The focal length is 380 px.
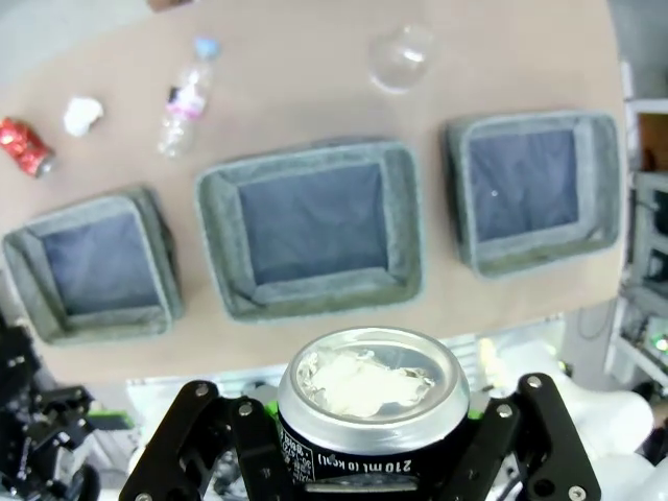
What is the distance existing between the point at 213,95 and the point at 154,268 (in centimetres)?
25.8

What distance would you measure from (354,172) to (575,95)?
40.5cm

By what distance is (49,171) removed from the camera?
50.9cm

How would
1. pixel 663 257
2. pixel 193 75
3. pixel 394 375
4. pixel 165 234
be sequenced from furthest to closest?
pixel 663 257
pixel 165 234
pixel 193 75
pixel 394 375

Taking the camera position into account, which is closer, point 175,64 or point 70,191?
point 175,64

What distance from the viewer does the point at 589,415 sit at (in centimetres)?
52.6

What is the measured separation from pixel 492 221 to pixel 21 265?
0.780 meters

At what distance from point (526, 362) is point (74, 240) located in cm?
90.0

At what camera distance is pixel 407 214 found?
53.9 cm

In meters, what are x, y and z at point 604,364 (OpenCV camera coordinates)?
(1.547, 0.603, 1.733)

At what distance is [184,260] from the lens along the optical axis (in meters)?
0.570

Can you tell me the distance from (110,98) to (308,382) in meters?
0.579

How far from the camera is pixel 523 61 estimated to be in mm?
492

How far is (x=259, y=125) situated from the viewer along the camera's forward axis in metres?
0.514

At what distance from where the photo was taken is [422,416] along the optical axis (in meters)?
0.092

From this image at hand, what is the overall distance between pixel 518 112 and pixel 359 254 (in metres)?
0.336

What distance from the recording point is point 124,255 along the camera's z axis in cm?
55.5

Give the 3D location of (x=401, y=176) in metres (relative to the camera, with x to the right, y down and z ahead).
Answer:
(0.097, -0.114, 0.526)

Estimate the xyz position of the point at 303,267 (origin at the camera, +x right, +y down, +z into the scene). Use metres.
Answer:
(-0.044, 0.014, 0.577)

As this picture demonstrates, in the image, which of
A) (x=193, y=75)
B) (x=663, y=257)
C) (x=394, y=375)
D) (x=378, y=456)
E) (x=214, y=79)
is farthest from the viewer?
(x=663, y=257)

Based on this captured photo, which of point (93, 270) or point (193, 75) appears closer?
point (193, 75)

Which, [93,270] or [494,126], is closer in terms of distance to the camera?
[494,126]

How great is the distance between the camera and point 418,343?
118mm
